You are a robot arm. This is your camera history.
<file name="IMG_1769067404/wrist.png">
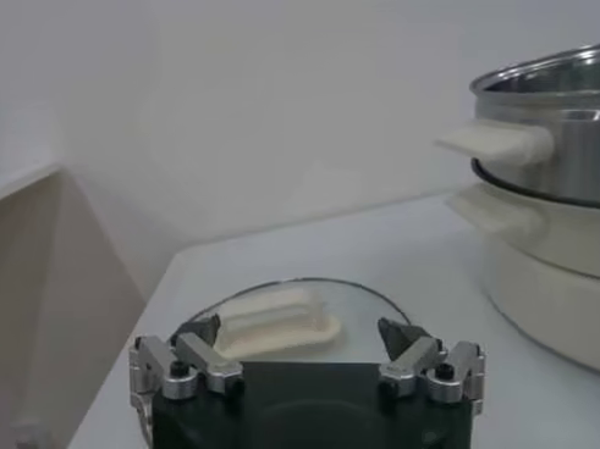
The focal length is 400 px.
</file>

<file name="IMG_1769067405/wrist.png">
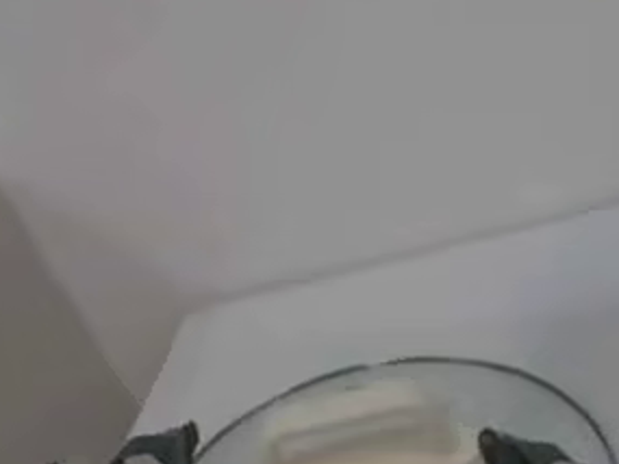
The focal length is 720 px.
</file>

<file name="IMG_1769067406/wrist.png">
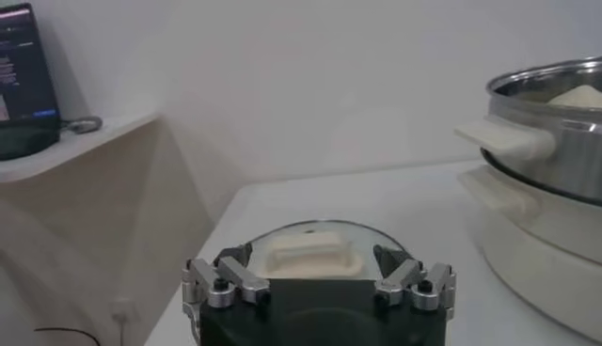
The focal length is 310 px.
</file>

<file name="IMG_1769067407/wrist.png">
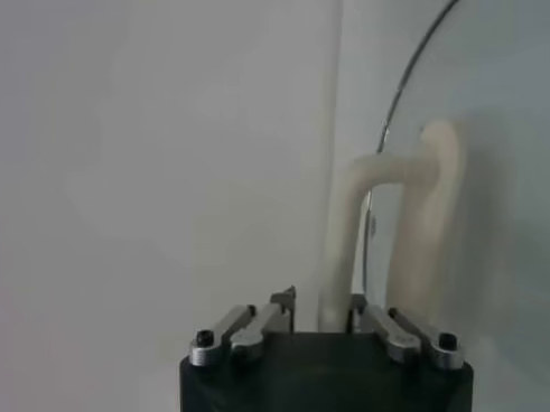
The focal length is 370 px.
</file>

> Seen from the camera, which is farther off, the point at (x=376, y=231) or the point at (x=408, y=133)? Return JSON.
{"answer": "point at (x=376, y=231)"}
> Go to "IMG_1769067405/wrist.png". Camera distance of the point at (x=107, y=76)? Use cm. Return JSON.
{"answer_cm": 70.5}
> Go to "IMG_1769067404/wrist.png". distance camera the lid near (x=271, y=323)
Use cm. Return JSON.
{"answer_cm": 39.6}
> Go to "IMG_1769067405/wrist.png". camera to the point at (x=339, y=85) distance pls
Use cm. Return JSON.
{"answer_cm": 68.4}
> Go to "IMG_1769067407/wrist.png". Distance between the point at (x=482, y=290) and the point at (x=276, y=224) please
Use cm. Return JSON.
{"answer_cm": 37.7}
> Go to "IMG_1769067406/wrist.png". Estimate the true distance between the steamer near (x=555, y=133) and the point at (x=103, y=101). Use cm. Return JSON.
{"answer_cm": 84.8}
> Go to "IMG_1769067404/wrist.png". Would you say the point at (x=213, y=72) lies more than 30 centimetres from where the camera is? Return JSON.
{"answer": true}
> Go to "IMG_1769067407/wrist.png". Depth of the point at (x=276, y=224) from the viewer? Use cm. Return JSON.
{"answer_cm": 53.1}
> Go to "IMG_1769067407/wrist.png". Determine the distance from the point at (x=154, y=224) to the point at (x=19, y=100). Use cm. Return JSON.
{"answer_cm": 22.2}
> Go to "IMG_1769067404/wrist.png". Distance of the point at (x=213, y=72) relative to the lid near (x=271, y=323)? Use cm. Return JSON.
{"answer_cm": 43.7}
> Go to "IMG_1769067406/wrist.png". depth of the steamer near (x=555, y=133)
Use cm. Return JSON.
{"answer_cm": 24.3}
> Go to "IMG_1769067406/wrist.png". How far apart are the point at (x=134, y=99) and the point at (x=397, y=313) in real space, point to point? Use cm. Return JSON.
{"answer_cm": 76.9}
